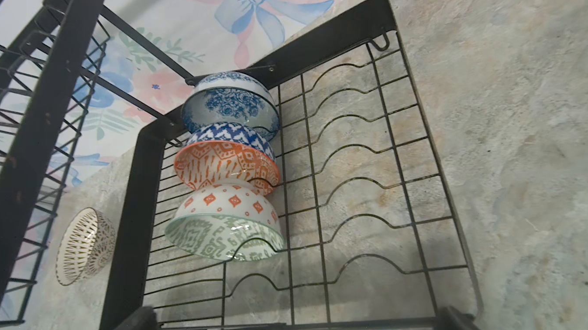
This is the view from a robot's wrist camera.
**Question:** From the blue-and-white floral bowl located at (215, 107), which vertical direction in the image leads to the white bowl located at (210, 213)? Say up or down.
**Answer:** Down.

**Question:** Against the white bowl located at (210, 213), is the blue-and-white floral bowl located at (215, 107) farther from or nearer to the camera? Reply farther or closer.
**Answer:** Farther.

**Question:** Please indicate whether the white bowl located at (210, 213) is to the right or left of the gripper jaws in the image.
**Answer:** Left.

